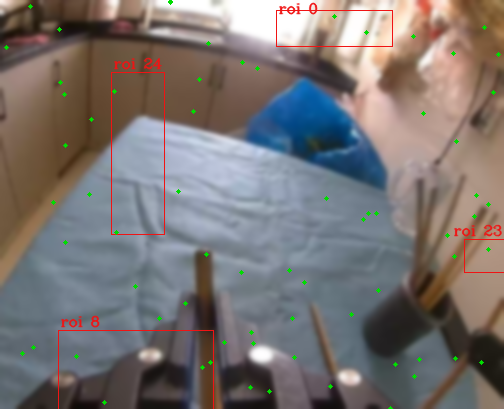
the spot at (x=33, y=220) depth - 1.067 meters
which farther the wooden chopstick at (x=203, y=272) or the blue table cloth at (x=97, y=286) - the blue table cloth
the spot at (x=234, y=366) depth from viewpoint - 0.074 meters
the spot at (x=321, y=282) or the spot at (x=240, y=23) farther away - the spot at (x=240, y=23)
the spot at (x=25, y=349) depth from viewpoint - 0.172 meters
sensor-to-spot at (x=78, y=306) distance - 0.232 meters
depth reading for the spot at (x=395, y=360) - 0.305 meters
